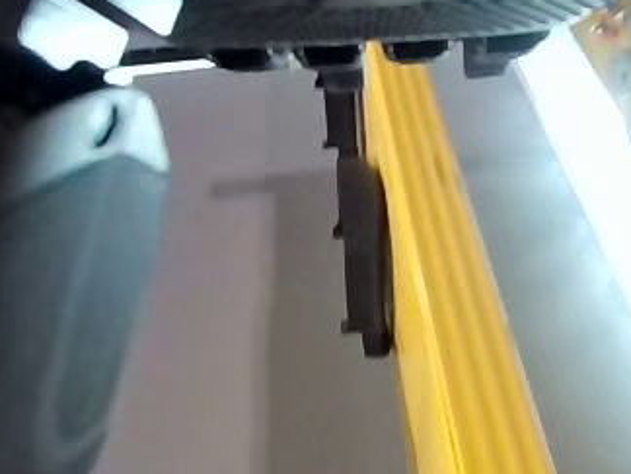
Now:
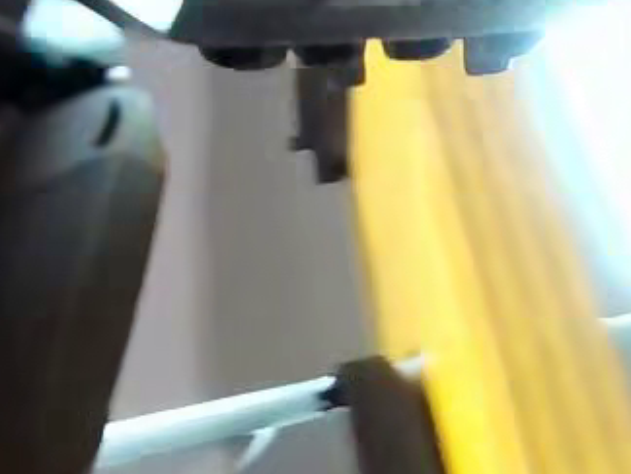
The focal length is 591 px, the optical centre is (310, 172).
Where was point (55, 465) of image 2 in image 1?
on the gripper
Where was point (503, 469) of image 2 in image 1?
out of view
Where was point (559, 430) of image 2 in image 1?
out of view
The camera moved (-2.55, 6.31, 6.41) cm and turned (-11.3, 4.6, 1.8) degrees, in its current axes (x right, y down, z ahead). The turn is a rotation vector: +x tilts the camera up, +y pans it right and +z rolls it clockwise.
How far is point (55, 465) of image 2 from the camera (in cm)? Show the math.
In image 1: it moves with the camera, so can't triangulate
Depth by eye ≈ 7.3 cm
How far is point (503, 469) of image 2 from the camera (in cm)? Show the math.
In image 1: out of view, so can't triangulate
Depth by eye ≈ 18.2 cm
